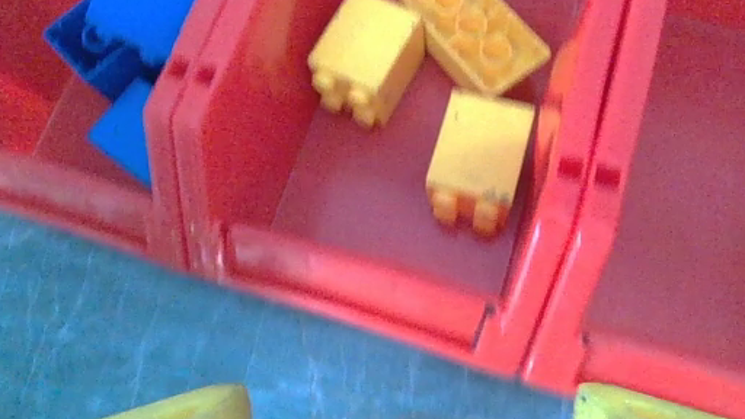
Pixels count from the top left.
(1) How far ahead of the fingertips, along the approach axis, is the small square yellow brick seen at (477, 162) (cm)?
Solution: about 12.1 cm
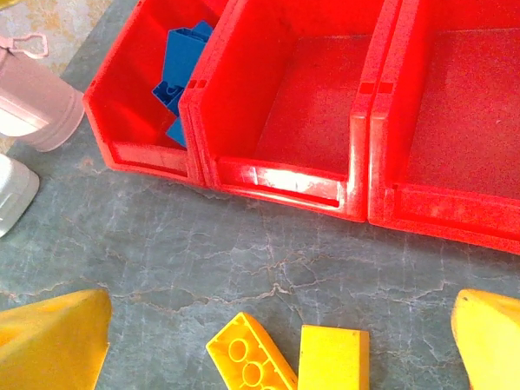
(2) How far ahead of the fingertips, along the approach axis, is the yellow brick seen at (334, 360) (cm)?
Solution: about 4.7 cm
